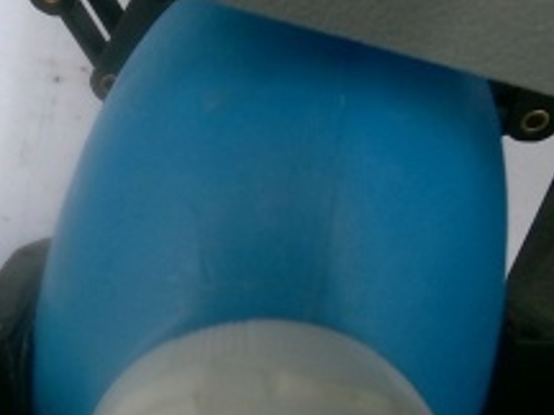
So how far away from us is the point at column 401, row 88 in this picture (inches)? No need to be exact.
Answer: 3 inches.
What depth would a depth sensor at the camera report for the point at column 396, row 139 (inches)? No need to be exact.
Answer: 3 inches.
which is nearer, the point at column 50, row 73 or the bottle located at column 270, row 239
Options: the point at column 50, row 73 | the bottle located at column 270, row 239
Answer: the bottle located at column 270, row 239
Distance of the point at column 250, row 167 from the lens?
Options: 3 inches | 5 inches | 4 inches
Answer: 3 inches
